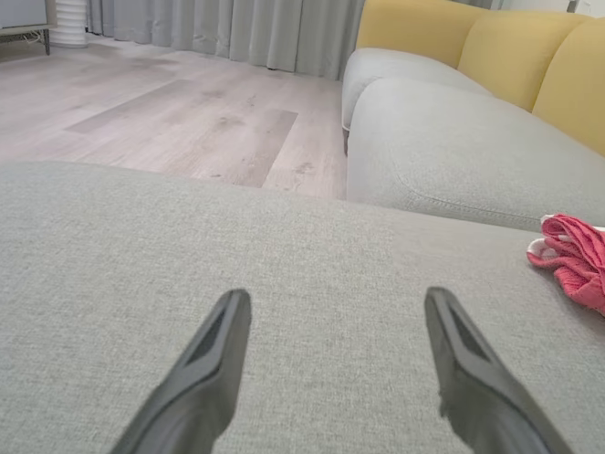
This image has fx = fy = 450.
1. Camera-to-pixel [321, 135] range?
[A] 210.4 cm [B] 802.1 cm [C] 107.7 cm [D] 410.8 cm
A
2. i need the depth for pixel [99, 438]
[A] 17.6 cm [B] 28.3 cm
A
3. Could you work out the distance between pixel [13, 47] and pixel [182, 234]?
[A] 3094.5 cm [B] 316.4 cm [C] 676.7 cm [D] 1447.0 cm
B
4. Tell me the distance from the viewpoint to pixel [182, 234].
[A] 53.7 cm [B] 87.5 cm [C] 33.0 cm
C
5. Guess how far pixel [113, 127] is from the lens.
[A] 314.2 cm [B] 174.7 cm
B
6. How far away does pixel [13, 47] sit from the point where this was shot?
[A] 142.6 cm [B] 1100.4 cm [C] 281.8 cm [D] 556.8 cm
C
